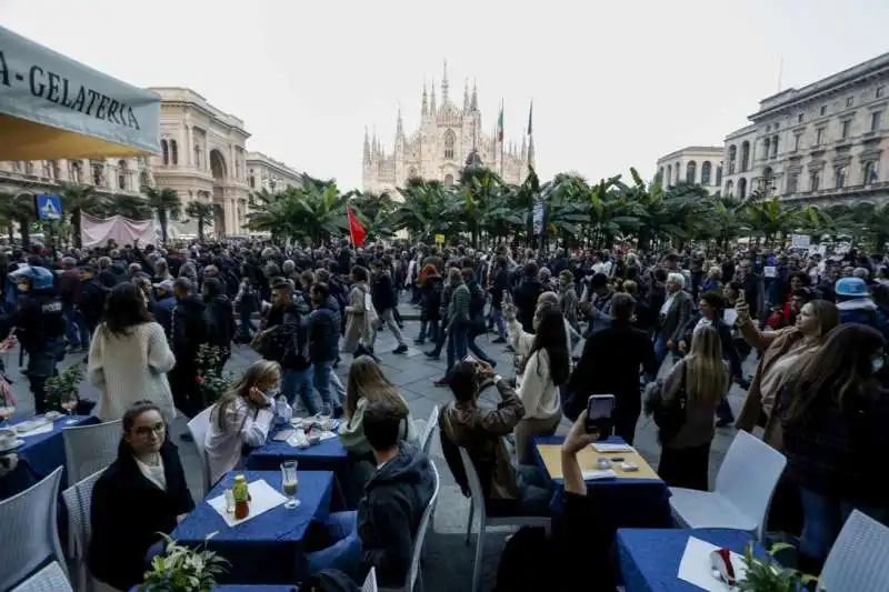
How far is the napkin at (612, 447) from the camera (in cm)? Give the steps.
Endpoints: (592, 447), (632, 447)
True size ≈ 30.0 cm
Size in the image = 632 - 592 = 40 px
Focal length ≈ 460 px
Depth = focal length × true size / size in the image = 460 × 30.0 / 40 = 345.0 cm
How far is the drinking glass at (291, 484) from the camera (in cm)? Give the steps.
Endpoints: (288, 460), (292, 508)
True size ≈ 30.1 cm
Size in the image = √((292 - 288)² + (508 - 460)²) = 48 px
Depth = focal length × true size / size in the image = 460 × 30.1 / 48 = 288.5 cm
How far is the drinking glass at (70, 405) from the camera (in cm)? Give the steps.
Endpoints: (70, 391), (70, 415)
True size ≈ 22.1 cm
Size in the image = 415 - 391 = 24 px
Depth = focal length × true size / size in the image = 460 × 22.1 / 24 = 423.6 cm
